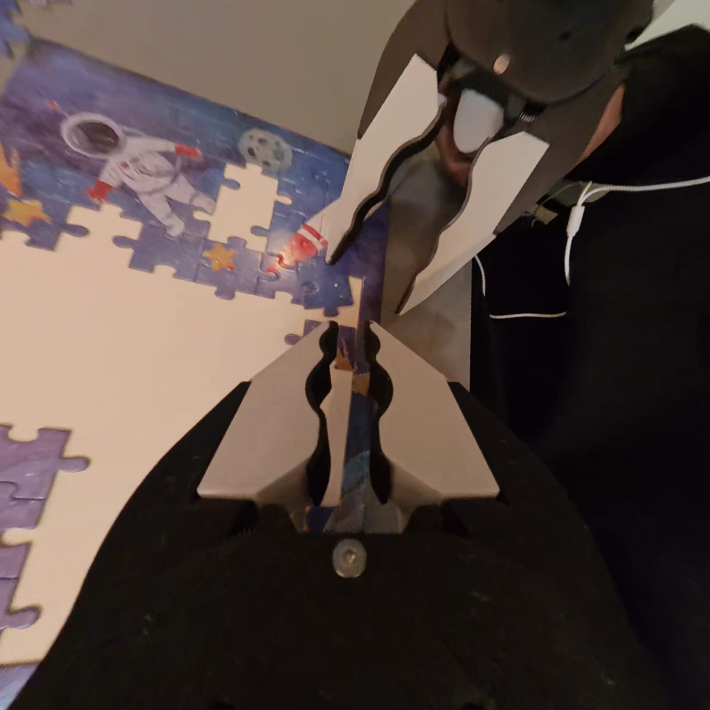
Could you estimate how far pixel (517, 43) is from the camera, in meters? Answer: Around 0.122 meters.
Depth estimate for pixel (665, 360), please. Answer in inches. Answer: Looks like 5.6 inches.
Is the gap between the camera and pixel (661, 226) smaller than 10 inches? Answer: Yes.
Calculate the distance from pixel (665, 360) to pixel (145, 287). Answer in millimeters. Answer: ~260 millimeters
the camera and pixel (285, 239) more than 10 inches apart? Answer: No.
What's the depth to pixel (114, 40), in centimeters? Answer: Pixel (114, 40) sits about 18.1 centimeters away.
